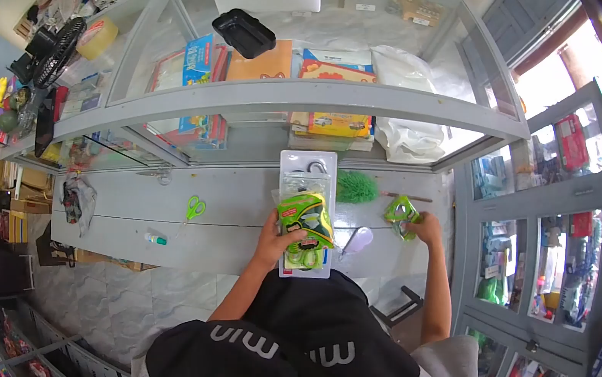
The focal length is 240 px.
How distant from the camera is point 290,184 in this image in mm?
418

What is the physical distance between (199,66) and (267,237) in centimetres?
46.9

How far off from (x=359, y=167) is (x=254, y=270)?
39.3cm

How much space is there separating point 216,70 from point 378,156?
507mm

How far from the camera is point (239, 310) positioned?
1.187 feet

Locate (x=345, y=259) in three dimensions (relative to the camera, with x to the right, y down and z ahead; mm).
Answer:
(255, 395, 1261)

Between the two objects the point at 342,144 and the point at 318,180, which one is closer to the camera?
the point at 318,180

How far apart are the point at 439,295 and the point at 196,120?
637 millimetres

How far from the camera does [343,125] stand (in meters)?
0.57

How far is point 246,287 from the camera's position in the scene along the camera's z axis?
372 mm

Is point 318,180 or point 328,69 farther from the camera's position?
point 328,69

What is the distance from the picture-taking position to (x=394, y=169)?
0.63 metres

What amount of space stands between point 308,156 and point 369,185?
23.0 cm

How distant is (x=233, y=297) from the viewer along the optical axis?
0.36m

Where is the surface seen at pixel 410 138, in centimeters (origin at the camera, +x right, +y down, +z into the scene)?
(31.7, -14.5, 61.4)

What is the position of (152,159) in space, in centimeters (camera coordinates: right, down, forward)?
(-46.6, -9.6, 63.0)

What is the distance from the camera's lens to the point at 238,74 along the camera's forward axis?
0.58m

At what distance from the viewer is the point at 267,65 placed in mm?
592

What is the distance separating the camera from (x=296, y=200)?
1.245 feet

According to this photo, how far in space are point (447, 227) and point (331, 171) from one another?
1.48 m
